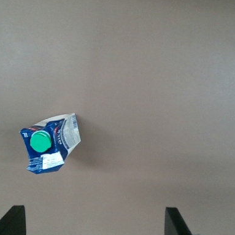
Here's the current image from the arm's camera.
sideways offset the milk located at (47,144) vs gripper
In inches, please.
left: 3.6 inches
Please estimate how far the milk located at (47,144) lies ahead of the gripper tips along its pointing axis. In inches, please.
~8.5 inches
